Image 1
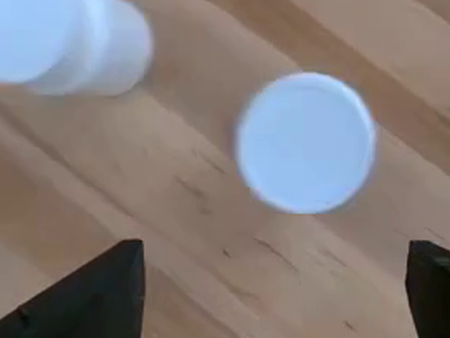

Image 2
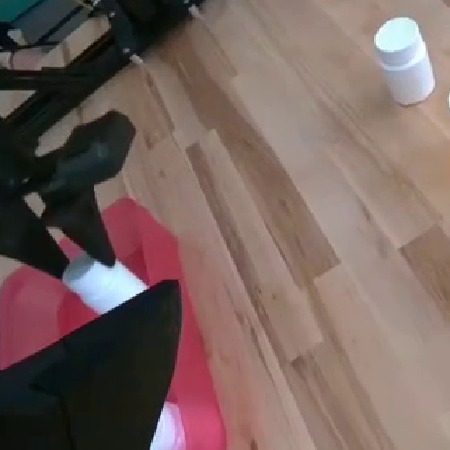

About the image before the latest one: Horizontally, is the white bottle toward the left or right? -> Left
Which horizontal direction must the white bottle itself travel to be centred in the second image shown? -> Left
